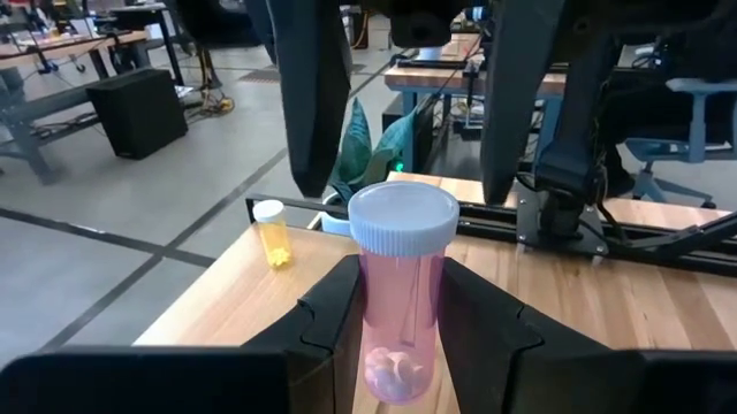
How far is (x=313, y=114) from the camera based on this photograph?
0.107 m

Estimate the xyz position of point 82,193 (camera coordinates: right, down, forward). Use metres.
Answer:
(-2.003, -0.113, 2.563)

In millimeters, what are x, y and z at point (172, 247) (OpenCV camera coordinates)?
(-1084, 206, 2024)

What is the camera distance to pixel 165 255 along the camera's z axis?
197.0 cm

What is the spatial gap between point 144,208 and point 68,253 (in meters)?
0.478

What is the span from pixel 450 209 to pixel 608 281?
0.542 m

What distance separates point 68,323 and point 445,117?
2.387 meters

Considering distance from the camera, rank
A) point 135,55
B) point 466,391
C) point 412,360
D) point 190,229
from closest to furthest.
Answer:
point 466,391 → point 412,360 → point 190,229 → point 135,55

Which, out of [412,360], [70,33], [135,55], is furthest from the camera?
[135,55]

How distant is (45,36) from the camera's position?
9.369 ft

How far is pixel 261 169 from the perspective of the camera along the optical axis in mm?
2761

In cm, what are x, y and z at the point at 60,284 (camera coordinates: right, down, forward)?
(-152.8, 36.8, 181.6)

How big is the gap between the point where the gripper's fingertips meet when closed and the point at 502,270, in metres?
0.483

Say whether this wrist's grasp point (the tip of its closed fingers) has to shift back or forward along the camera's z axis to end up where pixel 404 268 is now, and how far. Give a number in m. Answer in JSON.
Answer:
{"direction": "back", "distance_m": 0.019}

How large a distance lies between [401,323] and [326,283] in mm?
26

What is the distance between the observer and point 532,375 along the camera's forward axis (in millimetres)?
56

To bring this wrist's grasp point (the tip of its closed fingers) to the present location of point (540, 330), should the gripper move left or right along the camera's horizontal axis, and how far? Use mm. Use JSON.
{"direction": "right", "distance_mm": 19}

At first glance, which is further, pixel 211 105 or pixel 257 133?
pixel 211 105

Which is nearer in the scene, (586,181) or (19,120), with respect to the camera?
(586,181)

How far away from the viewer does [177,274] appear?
1845 mm

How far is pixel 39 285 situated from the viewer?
1814 mm

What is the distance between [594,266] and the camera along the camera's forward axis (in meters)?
0.547

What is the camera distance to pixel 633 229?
574 mm

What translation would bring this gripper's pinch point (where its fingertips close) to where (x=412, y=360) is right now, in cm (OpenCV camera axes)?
(0.2, 2.3, -0.5)

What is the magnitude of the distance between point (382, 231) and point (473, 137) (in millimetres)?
2698

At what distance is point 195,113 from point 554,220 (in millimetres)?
3987

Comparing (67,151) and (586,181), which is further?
(67,151)
